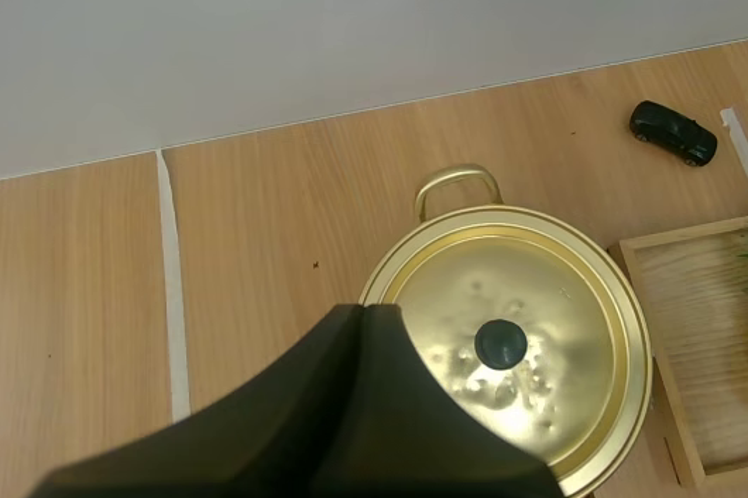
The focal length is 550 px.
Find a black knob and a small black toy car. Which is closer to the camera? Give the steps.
Black knob: at (501, 346), depth ≈ 29.2 cm
Small black toy car: at (673, 133), depth ≈ 41.3 cm
Compare the depths: 29.2 < 41.3
Answer: black knob
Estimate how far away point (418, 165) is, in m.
0.43
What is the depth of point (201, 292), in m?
0.40
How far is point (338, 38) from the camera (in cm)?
35.4
